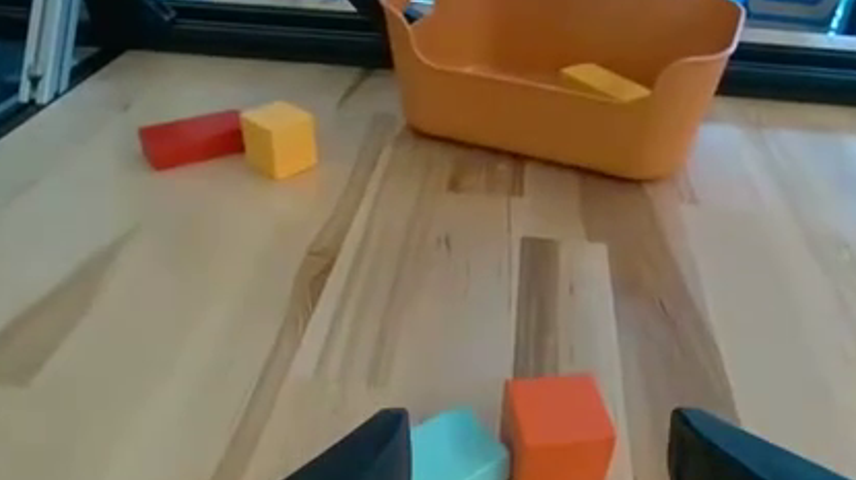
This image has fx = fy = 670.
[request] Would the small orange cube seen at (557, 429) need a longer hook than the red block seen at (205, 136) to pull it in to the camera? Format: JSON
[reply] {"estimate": "no"}
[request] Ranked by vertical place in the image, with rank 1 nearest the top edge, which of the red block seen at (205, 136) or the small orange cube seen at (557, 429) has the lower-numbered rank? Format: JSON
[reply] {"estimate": "the red block"}
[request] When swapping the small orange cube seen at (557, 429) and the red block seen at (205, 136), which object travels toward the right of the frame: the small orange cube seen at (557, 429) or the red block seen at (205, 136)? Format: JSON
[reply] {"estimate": "the red block"}
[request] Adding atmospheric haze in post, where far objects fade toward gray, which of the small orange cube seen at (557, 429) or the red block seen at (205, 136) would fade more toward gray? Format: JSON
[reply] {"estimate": "the red block"}
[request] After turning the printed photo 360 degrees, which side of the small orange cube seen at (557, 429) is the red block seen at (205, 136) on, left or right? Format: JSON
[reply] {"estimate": "left"}
